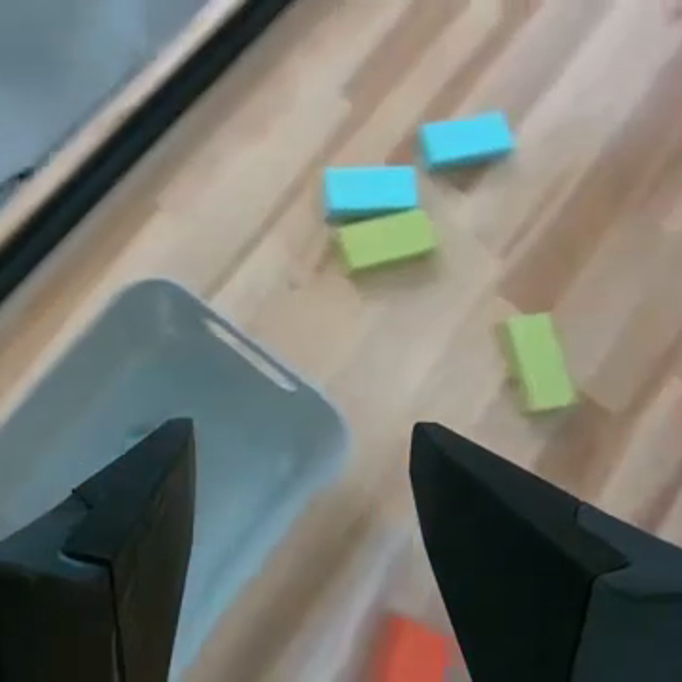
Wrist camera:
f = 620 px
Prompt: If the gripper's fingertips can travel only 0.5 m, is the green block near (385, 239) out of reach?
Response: No.

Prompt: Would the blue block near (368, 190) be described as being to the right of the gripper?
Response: Yes.

